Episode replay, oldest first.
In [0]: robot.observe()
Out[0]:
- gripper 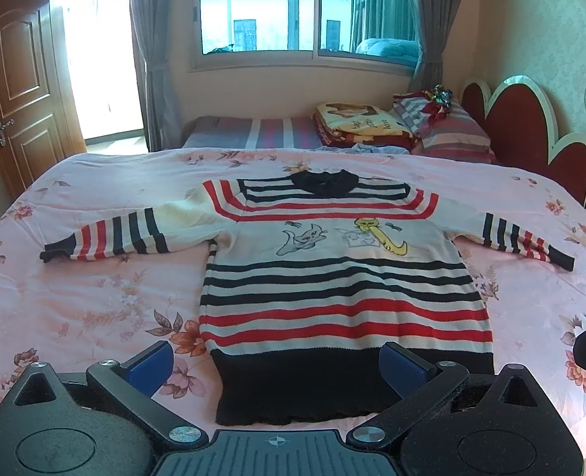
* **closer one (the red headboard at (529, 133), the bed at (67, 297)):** the bed
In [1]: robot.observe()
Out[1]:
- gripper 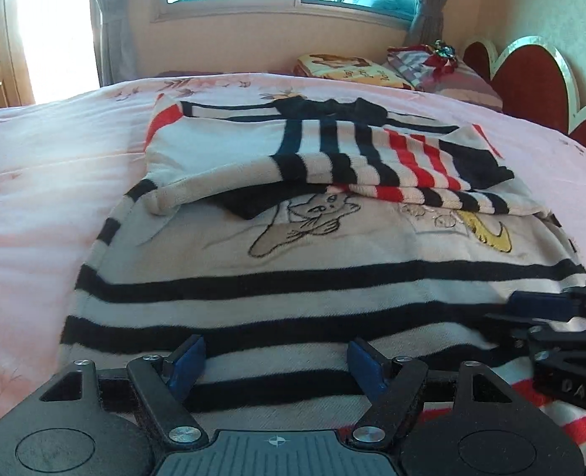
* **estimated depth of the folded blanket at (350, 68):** 4.6 feet
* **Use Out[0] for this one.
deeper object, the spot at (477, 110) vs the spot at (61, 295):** the spot at (477, 110)
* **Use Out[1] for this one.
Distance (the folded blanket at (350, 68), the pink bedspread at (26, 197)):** 5.0 feet
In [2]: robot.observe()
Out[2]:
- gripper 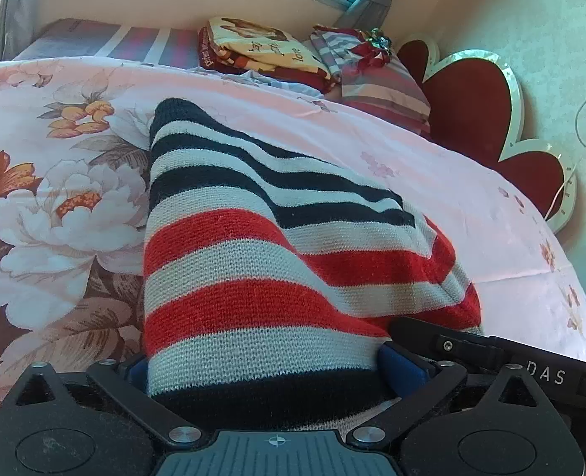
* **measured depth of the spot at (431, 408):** 0.2 feet
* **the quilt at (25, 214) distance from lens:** 0.5 feet
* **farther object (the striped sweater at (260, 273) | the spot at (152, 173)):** the spot at (152, 173)
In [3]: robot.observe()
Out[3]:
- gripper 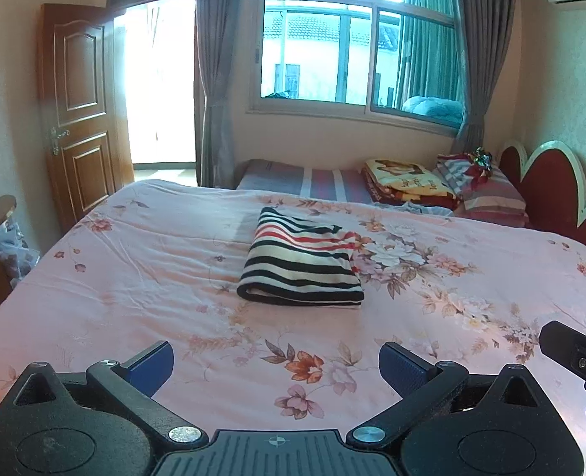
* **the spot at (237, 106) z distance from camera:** 7.1 feet
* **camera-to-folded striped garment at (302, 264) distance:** 1.9 feet
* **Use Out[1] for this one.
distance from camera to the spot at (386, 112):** 1.4 feet
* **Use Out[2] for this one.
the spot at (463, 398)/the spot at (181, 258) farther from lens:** the spot at (181, 258)
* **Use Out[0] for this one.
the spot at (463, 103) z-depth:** 6.4 feet
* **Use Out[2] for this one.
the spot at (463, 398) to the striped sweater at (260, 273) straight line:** 0.3 feet
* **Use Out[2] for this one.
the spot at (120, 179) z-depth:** 0.6 feet
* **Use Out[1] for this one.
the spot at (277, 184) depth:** 0.8 feet
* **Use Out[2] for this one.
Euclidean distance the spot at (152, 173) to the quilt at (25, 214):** 0.3 feet
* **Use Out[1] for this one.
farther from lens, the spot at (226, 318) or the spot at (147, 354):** the spot at (226, 318)
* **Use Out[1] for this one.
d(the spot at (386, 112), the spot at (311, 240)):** 1.0 feet
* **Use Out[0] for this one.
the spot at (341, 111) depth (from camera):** 6.2 feet
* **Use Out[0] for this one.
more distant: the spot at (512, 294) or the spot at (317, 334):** the spot at (512, 294)
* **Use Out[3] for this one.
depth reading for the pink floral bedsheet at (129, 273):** 1.9 feet
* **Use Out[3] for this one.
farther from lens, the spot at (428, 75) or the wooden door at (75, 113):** the spot at (428, 75)
